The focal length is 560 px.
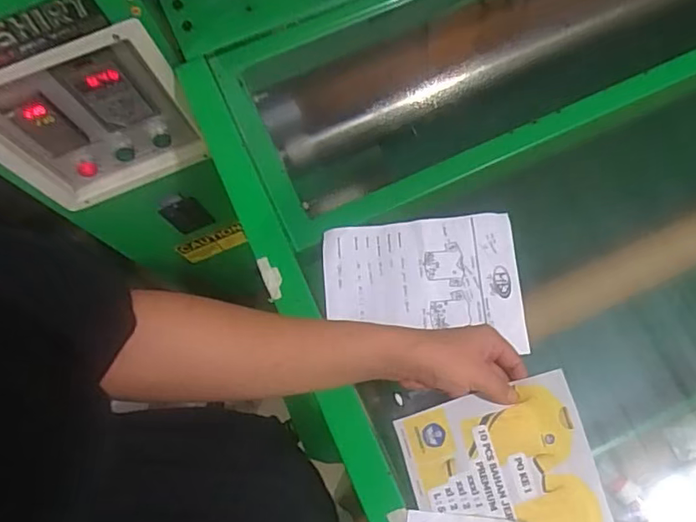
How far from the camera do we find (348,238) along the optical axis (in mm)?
617

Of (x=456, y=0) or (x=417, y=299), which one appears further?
(x=456, y=0)

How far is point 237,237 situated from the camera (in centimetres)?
113.1

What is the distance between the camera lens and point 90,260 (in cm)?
69.2

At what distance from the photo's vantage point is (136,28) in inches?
26.06

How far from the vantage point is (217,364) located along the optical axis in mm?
435

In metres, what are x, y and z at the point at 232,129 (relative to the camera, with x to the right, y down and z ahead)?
(-0.125, -0.146, 0.690)

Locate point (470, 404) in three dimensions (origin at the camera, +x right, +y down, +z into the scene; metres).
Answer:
(0.123, 0.143, 0.528)

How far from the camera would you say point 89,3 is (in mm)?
625

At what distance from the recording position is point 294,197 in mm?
661

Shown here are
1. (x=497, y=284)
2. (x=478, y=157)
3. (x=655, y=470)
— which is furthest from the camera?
(x=655, y=470)

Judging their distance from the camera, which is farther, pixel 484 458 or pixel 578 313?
pixel 578 313

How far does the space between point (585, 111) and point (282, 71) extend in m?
0.382

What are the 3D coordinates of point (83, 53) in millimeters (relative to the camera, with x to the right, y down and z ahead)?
(-269, -212, 670)

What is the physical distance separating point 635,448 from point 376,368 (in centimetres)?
55.2

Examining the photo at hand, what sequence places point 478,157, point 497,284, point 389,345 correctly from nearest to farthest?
point 389,345, point 497,284, point 478,157

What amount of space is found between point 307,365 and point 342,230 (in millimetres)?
200

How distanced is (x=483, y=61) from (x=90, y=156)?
587mm

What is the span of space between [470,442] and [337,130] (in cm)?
54.1

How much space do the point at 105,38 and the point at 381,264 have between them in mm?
373

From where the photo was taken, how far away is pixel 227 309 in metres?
0.459

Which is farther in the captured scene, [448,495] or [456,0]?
[456,0]

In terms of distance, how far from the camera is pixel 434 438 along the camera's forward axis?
1.739 feet
